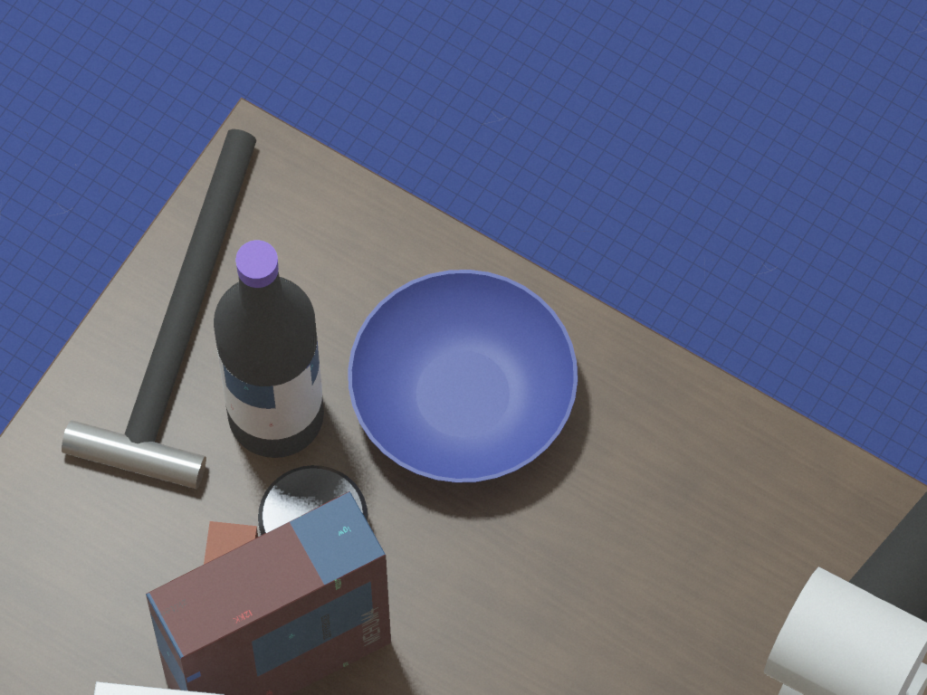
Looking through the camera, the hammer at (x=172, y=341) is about 10.4 feet away.
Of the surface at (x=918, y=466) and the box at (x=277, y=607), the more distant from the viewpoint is the surface at (x=918, y=466).
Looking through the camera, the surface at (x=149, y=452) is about 10.3 feet away.
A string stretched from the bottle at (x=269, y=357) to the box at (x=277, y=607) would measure 0.6 feet.
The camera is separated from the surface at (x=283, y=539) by 9.6 feet.
